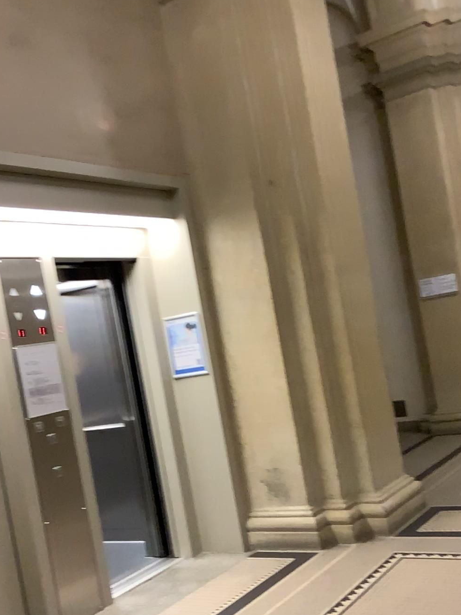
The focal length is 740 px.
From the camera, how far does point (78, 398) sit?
4.77 m

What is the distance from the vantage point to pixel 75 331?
480cm

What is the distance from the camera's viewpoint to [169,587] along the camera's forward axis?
15.1ft

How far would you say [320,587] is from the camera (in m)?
4.12

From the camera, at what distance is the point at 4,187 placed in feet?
13.5

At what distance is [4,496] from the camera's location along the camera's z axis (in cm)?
429

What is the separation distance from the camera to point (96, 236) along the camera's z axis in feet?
16.3

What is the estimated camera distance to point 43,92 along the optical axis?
4351mm

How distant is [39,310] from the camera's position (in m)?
4.54
